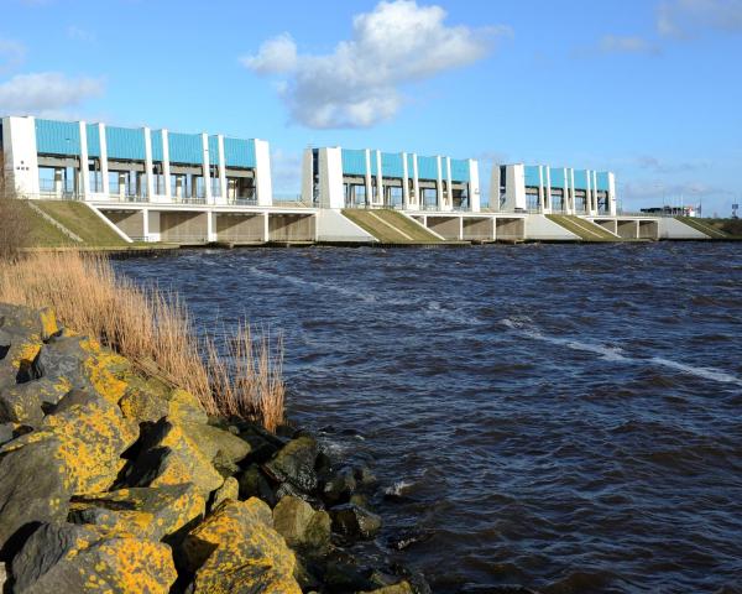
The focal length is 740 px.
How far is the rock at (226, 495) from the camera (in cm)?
686.1
